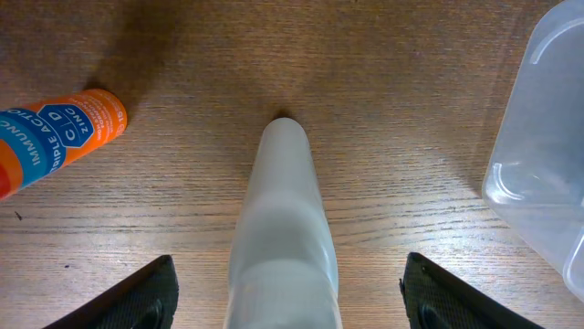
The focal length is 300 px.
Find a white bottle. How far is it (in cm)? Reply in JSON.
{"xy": [283, 263], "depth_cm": 7.7}
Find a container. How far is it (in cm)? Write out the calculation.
Pixel: (53, 129)
Endpoints: (36, 103), (67, 164)
Span in the image = √((67 - 36)² + (164 - 103)²) = 68 px
True span ≈ 2.6 cm
Depth = focal length × true span / span in the image = 300 × 2.6 / 68 = 11.5 cm
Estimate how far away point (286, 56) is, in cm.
15.1
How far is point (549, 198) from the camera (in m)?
0.180
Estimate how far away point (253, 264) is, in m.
0.080
